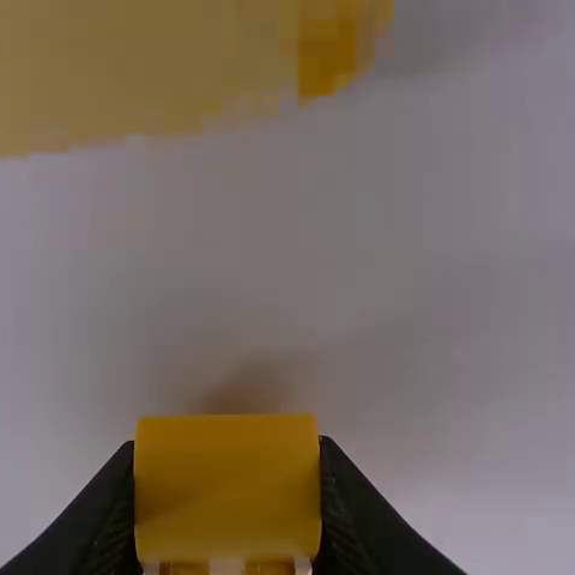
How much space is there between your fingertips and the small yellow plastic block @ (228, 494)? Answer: The gap is 1.7 cm.
